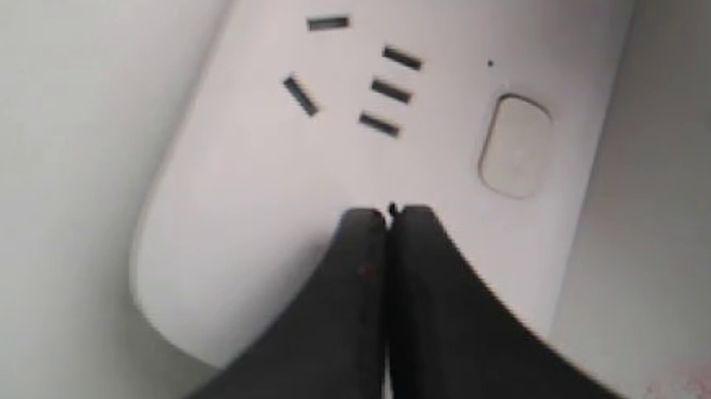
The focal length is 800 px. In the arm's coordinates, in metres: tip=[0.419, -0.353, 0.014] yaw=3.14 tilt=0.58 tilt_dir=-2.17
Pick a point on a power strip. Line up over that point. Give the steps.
Power strip: at (243, 171)
Going straight down, the gripper lands at: (319, 272)
Offset right in the image ≈ -0.019 m
Offset up in the image ≈ 0.019 m
Image right, in the arm's axes = (cos(yaw), sin(yaw)) = (cos(3.14), sin(3.14)) = (-1.000, 0.002)
Image up, in the arm's axes = (-sin(yaw), cos(yaw)) = (-0.002, -1.000)
Move = offset right × image right + offset up × image up = -0.019 × (-1.000, 0.002) + 0.019 × (-0.002, -1.000) = (0.019, -0.019) m
New position = tip + move = (0.419, -0.353) + (0.019, -0.019) = (0.438, -0.372) m
Distance to move = √(0.019² + (-0.019)²) = 0.027 m
Lined up already (within 0.02 m)? 0.027 ≥ 0.02, so no
